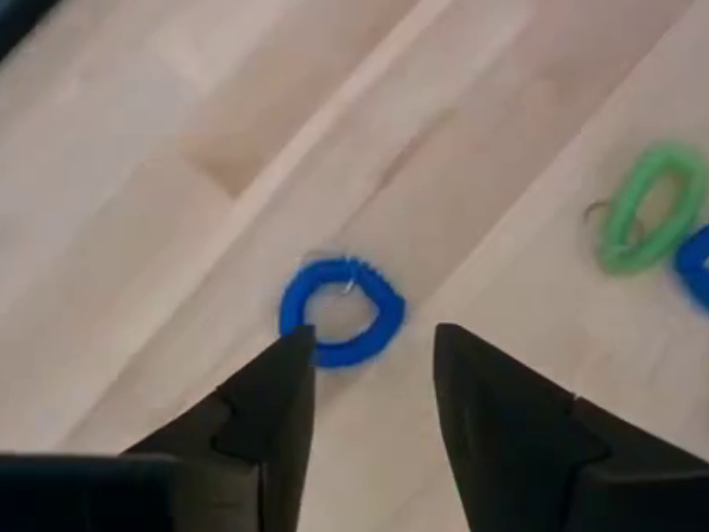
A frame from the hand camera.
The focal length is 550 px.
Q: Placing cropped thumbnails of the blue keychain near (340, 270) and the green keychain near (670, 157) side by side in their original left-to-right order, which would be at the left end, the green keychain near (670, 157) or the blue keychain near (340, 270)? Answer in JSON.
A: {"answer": "the blue keychain"}
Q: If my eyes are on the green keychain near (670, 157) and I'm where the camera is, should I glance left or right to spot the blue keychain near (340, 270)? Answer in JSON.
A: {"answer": "left"}
